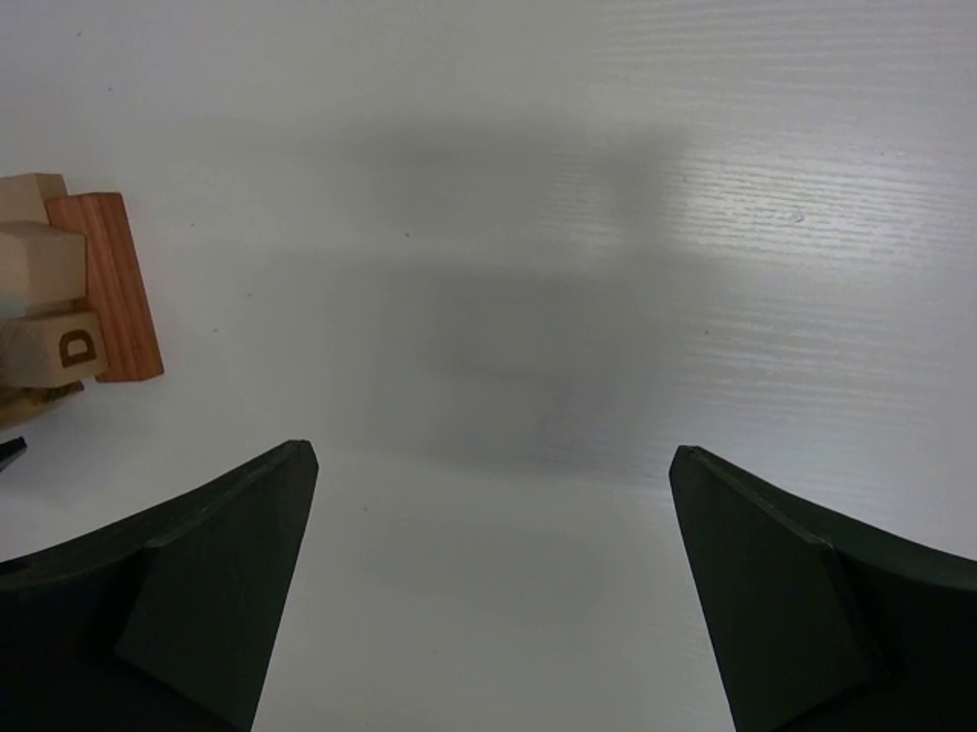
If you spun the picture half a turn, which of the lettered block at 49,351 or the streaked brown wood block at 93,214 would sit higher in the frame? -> The lettered block.
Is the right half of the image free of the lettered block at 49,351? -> Yes.
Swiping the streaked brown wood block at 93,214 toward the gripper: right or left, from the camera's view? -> Right.
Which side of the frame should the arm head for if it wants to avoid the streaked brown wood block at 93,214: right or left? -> Right.
